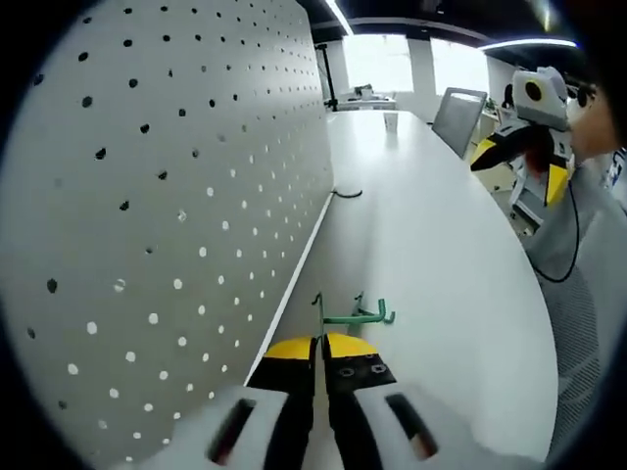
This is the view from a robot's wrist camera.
What depth does the camera see the pegboard at pixel (176, 197) at?
89 mm
Is point (173, 281) less than 60 mm out from the lens?
no
Work out how far point (264, 224) is from the camera's viewpoint.
176 mm
How far from the camera would you say point (240, 88) is?
117 mm
Checking: how far is point (410, 133) from my camera right now?
747 mm
